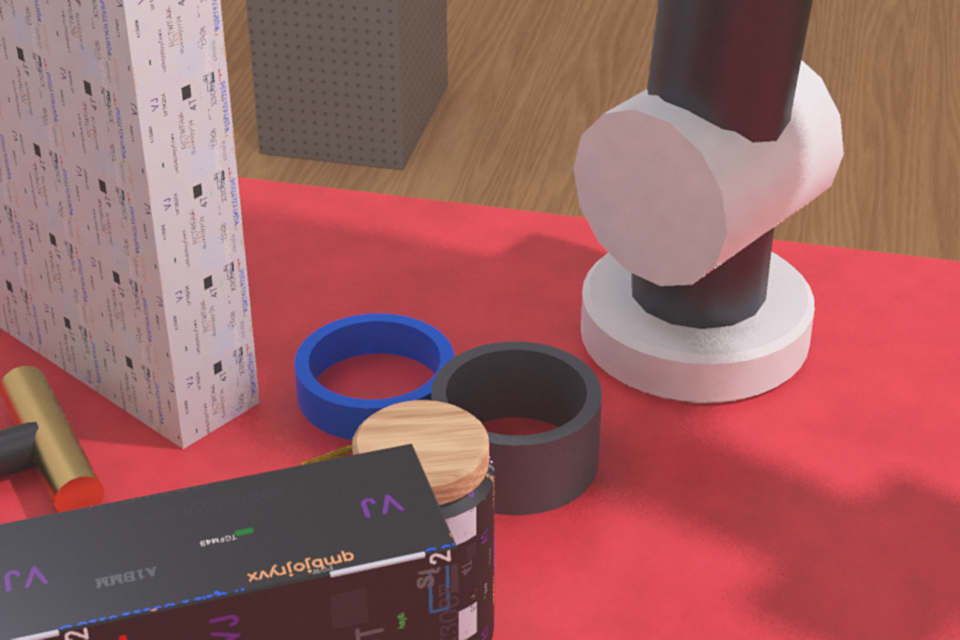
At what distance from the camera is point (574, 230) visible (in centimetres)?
113.7

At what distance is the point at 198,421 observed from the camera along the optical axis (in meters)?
0.949

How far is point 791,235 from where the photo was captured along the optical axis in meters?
2.850

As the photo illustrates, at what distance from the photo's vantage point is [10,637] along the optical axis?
0.552 metres

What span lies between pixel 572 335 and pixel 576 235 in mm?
115

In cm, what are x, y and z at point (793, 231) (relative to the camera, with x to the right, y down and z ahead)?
(52.7, -14.9, 286.0)

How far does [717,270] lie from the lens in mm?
961

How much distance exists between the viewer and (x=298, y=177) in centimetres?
301.2

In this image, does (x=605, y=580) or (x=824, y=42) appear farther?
(x=824, y=42)

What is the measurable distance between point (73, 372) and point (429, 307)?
0.220m

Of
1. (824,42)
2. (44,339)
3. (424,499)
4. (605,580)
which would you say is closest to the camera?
(424,499)

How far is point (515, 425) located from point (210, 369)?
0.572 ft

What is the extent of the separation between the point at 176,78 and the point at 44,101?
91 millimetres

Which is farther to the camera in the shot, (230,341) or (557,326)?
(557,326)

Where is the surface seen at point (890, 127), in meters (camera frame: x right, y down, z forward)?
(0.762, -0.357, 3.155)

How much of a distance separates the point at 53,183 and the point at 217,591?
0.411 metres

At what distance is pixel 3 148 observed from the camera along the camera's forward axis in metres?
0.940

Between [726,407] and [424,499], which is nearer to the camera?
[424,499]

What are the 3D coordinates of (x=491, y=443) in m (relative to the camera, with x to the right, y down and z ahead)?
(0.006, 0.064, 0.878)

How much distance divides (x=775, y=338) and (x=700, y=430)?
7.0cm

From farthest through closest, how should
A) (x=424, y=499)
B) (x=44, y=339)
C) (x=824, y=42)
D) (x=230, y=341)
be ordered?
(x=824, y=42) → (x=44, y=339) → (x=230, y=341) → (x=424, y=499)

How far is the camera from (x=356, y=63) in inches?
115.15

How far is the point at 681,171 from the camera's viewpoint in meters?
0.905
